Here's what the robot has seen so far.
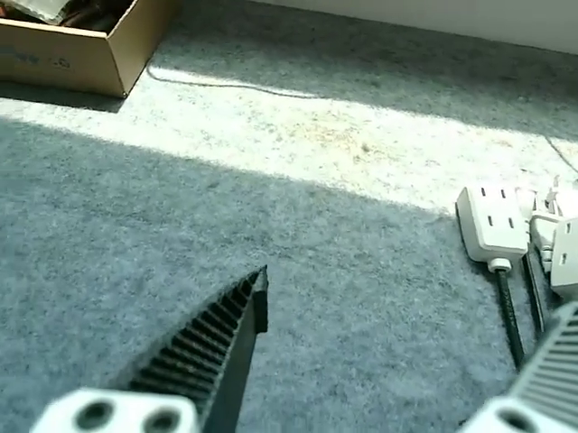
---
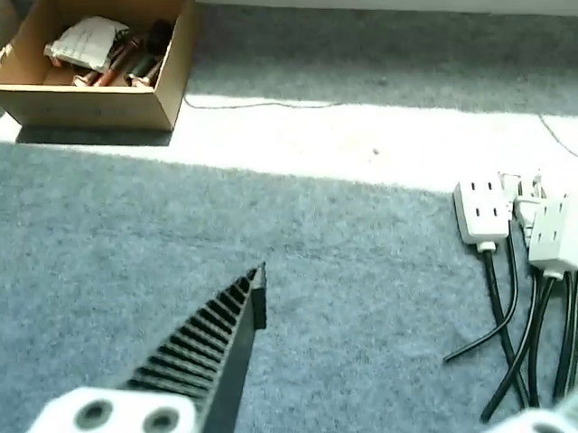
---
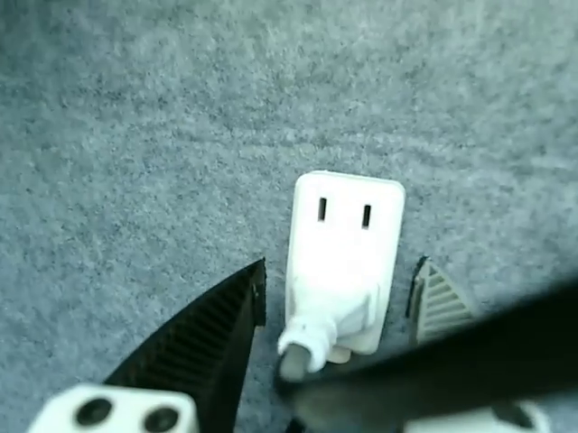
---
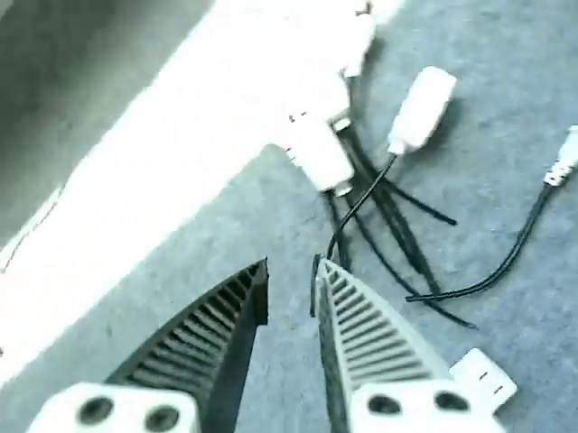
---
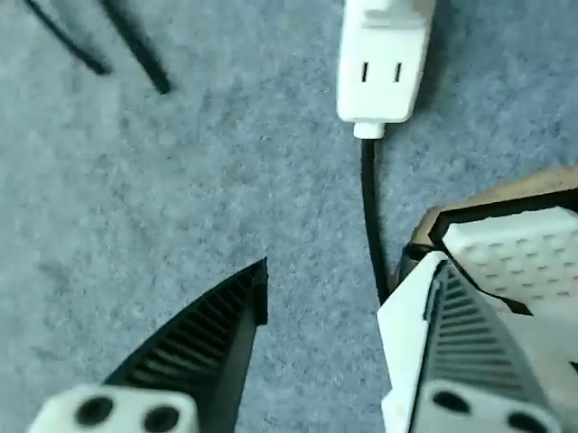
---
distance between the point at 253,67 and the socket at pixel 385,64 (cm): 5.5
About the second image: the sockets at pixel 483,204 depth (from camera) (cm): 29.3
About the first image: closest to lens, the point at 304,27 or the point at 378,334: point at 378,334
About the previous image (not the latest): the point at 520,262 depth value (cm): 26.1
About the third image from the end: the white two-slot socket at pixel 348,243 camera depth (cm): 11.3
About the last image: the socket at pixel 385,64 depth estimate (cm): 13.8
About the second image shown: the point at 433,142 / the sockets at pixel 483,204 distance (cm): 7.8
